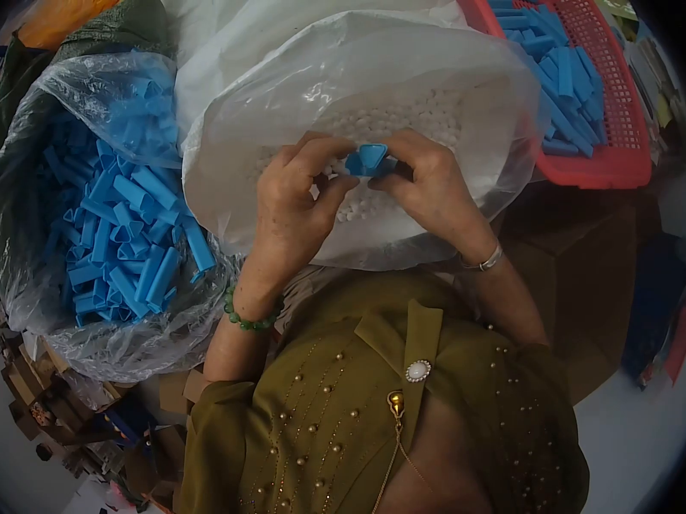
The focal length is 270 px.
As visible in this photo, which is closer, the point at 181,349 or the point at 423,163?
the point at 423,163

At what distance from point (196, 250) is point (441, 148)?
33.1 centimetres

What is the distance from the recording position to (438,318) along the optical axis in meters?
0.221

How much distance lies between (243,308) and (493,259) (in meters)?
0.238

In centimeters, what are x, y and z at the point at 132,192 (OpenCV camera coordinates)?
(-28.2, -9.1, 26.6)

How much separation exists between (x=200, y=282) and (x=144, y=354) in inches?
7.10

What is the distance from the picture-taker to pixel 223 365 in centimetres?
25.3

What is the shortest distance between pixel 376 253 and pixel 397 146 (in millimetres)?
117

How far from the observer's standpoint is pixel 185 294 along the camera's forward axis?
1.154ft

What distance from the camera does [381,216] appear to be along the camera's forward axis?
0.311 m

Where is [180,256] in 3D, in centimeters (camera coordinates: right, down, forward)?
(-23.7, -0.2, 33.5)

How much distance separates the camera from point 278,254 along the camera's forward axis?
0.652ft

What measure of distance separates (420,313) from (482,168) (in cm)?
18.4

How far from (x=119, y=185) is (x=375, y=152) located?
13.90 inches

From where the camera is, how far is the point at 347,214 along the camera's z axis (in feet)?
1.043

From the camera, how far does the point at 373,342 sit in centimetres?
21.3

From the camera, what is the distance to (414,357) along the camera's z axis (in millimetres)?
191

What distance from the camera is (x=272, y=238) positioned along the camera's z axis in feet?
0.640

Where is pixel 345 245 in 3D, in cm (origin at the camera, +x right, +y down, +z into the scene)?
(0.3, -1.3, 31.5)
